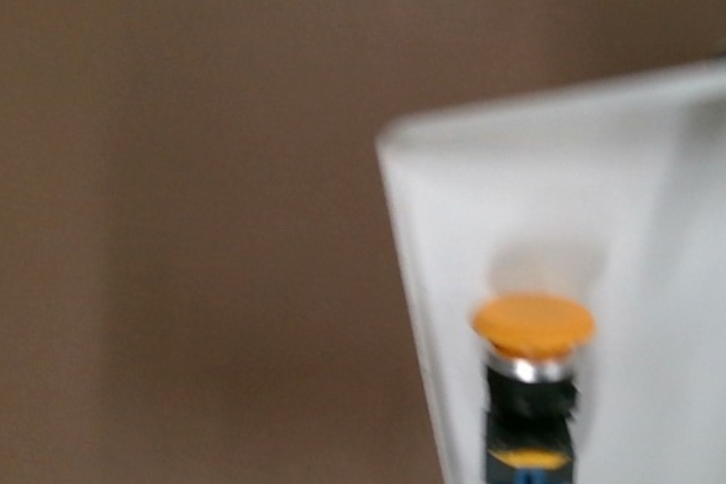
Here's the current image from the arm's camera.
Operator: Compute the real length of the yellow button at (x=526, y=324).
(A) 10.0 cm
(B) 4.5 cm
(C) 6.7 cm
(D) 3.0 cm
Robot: (B) 4.5 cm
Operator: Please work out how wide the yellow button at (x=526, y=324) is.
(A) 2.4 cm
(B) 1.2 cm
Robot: (A) 2.4 cm
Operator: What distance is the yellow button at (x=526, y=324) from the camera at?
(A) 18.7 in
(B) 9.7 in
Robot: (B) 9.7 in
